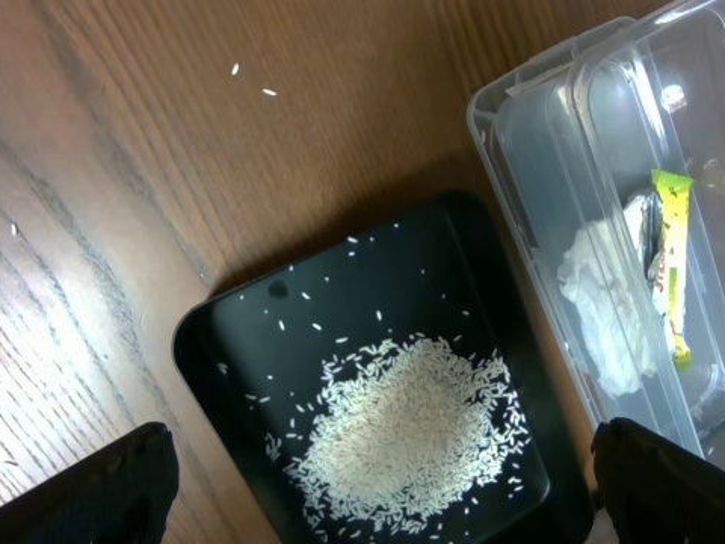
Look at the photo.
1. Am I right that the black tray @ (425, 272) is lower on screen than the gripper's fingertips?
no
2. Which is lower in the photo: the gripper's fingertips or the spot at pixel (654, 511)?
the spot at pixel (654, 511)
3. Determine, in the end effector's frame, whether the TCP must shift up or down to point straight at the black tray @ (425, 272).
down
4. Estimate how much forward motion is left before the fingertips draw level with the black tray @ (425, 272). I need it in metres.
0.216 metres
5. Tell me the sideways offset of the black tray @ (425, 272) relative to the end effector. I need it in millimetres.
28 millimetres to the right
